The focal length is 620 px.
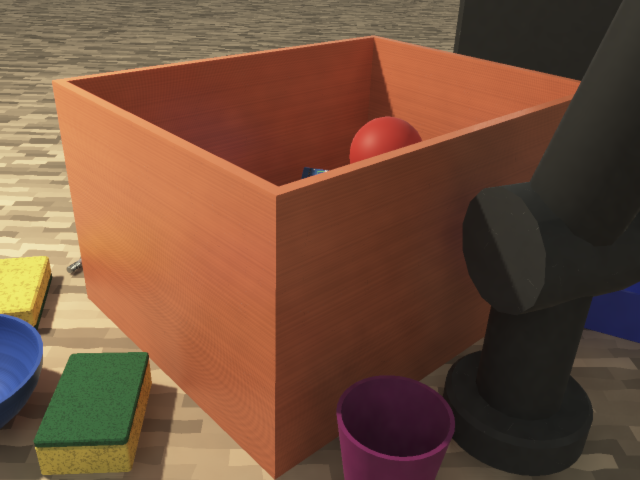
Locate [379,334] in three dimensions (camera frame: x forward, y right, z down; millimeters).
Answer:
(464, 44, 70)

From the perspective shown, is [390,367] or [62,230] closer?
[390,367]

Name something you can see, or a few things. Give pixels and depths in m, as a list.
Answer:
- sponge [95, 414]: 0.443 m

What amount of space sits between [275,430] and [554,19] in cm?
79.1

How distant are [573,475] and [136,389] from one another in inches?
12.94

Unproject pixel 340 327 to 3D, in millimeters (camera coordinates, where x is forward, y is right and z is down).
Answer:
(425, 14, 60)

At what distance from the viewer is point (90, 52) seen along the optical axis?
161.9 centimetres

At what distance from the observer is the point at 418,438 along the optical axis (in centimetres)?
42.7

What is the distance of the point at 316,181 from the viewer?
1.166ft

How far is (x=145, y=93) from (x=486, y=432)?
41.6 cm

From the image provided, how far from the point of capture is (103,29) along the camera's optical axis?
6.251 feet

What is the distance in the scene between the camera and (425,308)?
1.631 feet

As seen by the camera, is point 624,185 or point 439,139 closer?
point 624,185

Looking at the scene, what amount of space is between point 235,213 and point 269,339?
8.1cm

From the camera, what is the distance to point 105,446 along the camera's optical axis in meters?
0.427

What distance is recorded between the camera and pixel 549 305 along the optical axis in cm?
39.8

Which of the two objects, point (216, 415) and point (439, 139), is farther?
point (216, 415)

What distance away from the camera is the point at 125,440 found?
1.396 feet
